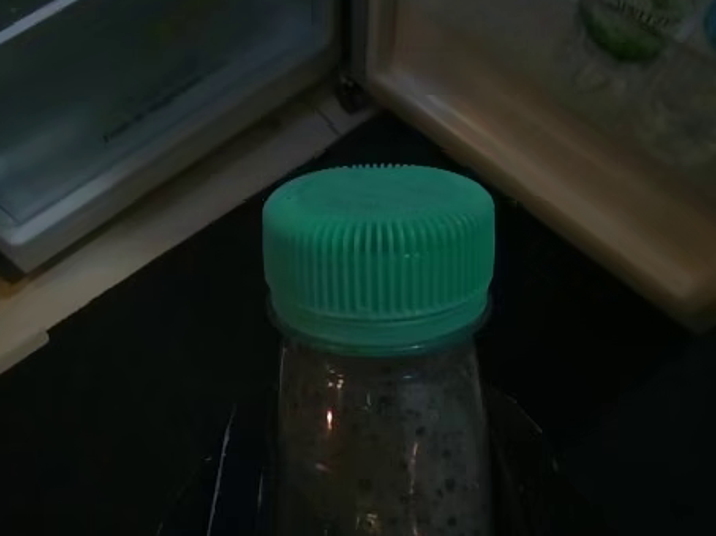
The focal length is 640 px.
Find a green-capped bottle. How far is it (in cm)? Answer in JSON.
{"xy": [378, 418], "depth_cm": 7.5}
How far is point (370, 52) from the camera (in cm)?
75.5
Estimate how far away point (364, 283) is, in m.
0.070
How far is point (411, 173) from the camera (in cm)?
8.7
